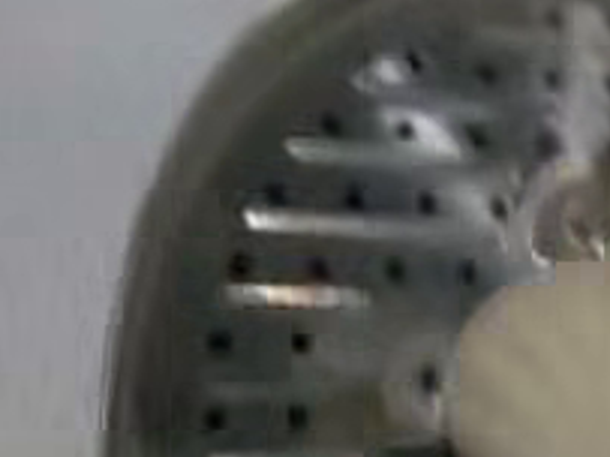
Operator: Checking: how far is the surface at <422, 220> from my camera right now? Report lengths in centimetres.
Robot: 32.7 centimetres
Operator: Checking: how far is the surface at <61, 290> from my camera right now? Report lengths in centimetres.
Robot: 45.7 centimetres
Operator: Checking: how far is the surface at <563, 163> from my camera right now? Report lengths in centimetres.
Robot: 33.6 centimetres
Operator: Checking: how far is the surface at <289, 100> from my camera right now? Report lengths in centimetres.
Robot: 32.0 centimetres
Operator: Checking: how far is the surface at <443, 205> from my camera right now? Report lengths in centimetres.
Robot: 32.8 centimetres
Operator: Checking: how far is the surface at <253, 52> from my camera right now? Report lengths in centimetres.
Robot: 25.2 centimetres
